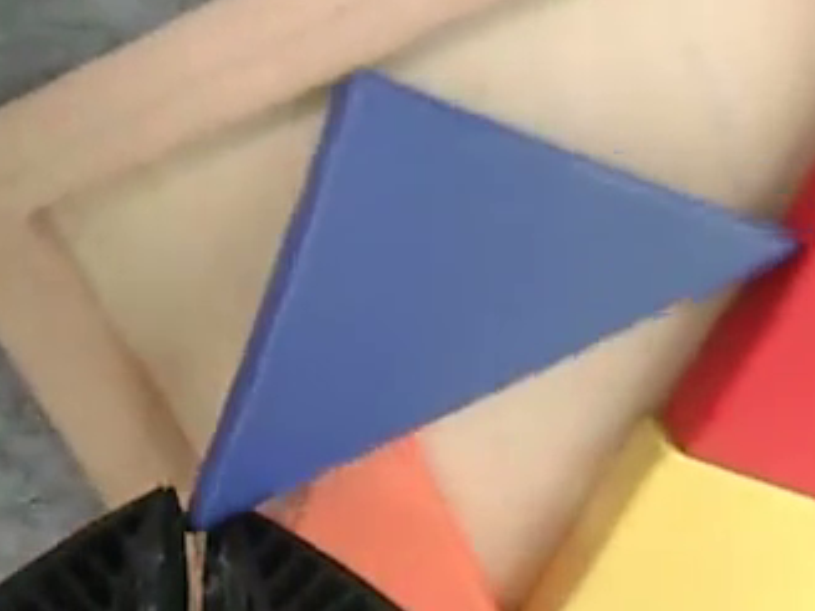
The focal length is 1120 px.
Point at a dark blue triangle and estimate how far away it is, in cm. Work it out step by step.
Location: (458, 254)
Edges: (351, 78), (496, 388)
Size in the image = √((496 − 351)² + (388 − 78)²) = 342 px
Actual size ≈ 3.7 cm
Distance from the camera = focal length × actual size / size in the image = 1120 × 3.7 / 342 = 12.1 cm
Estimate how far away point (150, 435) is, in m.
0.136
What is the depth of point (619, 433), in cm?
13.7
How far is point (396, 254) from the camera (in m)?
0.117
